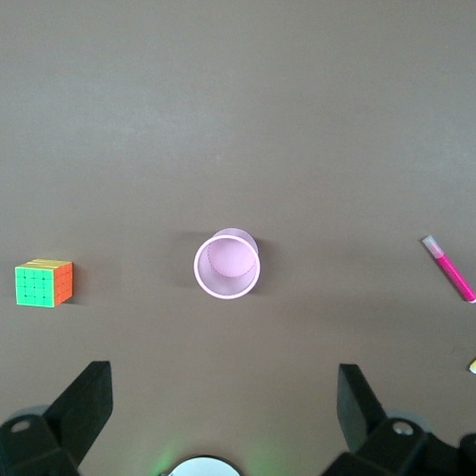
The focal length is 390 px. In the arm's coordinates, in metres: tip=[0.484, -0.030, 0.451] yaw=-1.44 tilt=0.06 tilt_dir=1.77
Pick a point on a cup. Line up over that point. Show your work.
Cup: at (225, 260)
Where the gripper would land: (257, 263)
Error right in the image ≈ -0.053 m
Error up in the image ≈ -0.006 m
Image right, in the arm's axes = (cos(yaw), sin(yaw)) = (cos(-1.44), sin(-1.44)) = (0.130, -0.991)
Image up, in the arm's axes = (-sin(yaw), cos(yaw)) = (0.991, 0.130)
Move = error right × image right + error up × image up = -0.053 × (0.130, -0.991) + (-0.006) × (0.991, 0.130) = (-0.013, 0.052) m
Target = tip + move = (0.484, -0.030) + (-0.013, 0.052) = (0.471, 0.022) m
Length of the move = √((-0.013)² + 0.052²) = 0.054 m
Lined up before moving (within 0.02 m)? 0.054 ≥ 0.02, so no
